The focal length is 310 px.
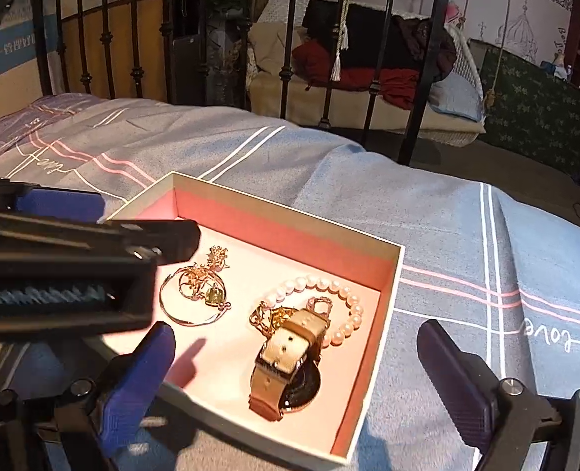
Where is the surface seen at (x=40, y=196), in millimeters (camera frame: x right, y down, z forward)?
(-126, -20, 117)

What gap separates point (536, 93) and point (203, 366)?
8.314 feet

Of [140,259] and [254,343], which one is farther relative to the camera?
[254,343]

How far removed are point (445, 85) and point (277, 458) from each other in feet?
4.839

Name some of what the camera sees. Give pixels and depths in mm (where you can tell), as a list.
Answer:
- pink-lined open box (295, 242): 238 mm
- pearl bracelet (337, 289)
- beige-strap watch (290, 357): 129 mm

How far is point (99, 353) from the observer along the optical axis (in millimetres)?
158

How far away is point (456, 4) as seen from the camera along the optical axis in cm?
158.1

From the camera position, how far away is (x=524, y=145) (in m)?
1.774

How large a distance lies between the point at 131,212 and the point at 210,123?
241 millimetres

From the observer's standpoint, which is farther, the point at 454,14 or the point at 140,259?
the point at 454,14

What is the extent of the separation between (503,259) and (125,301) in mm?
323

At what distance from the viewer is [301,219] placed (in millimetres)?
224

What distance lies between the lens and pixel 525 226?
0.297 meters

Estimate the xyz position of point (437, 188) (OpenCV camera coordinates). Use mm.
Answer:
(181, -58, 345)

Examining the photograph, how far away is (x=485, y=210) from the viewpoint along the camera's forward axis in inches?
12.55

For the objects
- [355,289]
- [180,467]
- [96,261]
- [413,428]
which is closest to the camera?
[96,261]

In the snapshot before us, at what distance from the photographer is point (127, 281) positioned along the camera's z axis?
6.6 centimetres

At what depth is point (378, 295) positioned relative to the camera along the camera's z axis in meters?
0.230
